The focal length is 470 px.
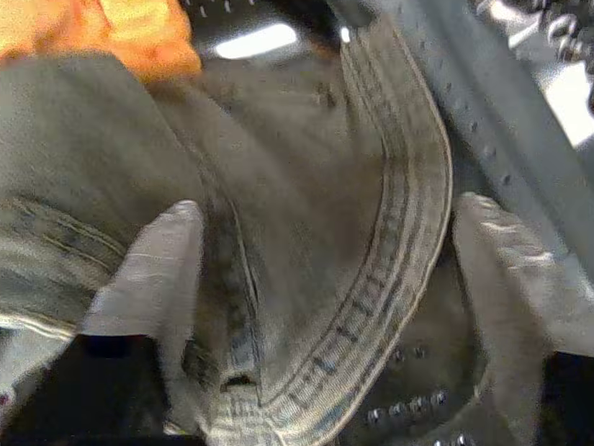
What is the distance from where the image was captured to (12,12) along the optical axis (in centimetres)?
20.2

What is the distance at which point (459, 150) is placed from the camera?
0.21m

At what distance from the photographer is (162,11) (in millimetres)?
253

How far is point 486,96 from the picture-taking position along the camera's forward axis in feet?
0.74

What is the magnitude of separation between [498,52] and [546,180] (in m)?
0.08

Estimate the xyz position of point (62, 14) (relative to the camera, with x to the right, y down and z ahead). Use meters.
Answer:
(-0.112, -0.099, 0.221)

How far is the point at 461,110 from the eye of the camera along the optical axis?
0.22 m

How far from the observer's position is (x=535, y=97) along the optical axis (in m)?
0.22

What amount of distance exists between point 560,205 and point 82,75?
193 mm

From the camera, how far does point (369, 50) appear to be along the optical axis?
0.698ft

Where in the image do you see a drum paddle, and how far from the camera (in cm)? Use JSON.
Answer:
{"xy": [476, 112], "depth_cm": 22.0}

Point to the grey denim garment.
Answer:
(296, 184)

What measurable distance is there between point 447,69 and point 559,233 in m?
0.10

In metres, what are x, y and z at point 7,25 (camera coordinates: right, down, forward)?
(-0.124, -0.084, 0.199)

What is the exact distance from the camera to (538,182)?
199mm
